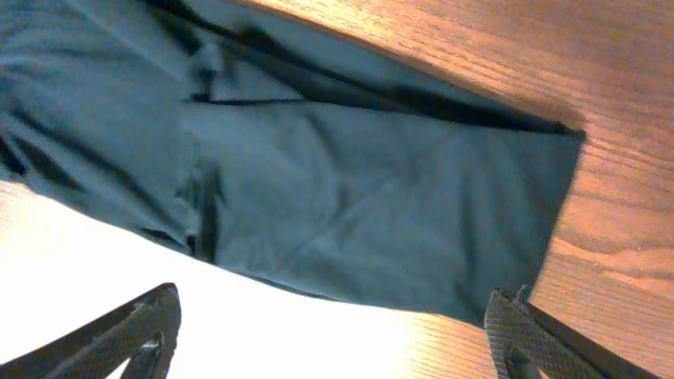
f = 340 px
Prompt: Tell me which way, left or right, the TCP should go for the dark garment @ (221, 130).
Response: left

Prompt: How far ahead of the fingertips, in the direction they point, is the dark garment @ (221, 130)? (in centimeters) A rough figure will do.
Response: 17 centimeters

